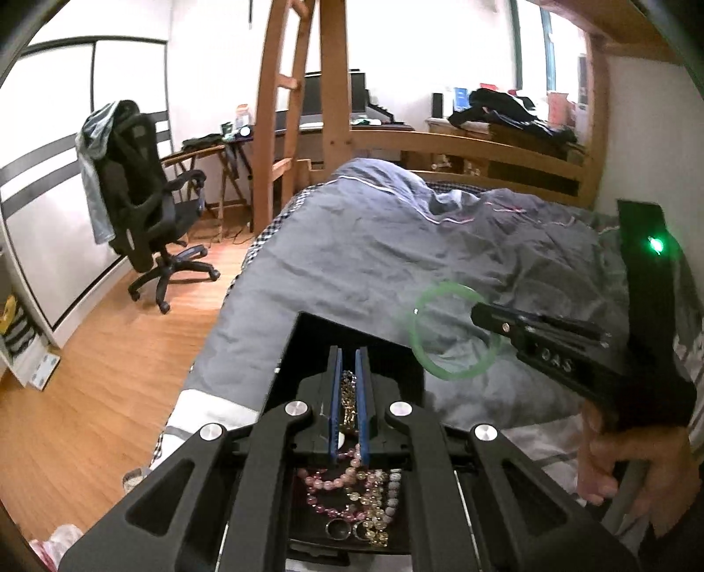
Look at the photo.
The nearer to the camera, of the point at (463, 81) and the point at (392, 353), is the point at (392, 353).
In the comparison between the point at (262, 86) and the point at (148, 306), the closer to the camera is the point at (262, 86).
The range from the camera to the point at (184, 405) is 0.7 feet.
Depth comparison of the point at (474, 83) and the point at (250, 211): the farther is the point at (250, 211).
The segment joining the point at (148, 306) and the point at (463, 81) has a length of 8.4 feet.
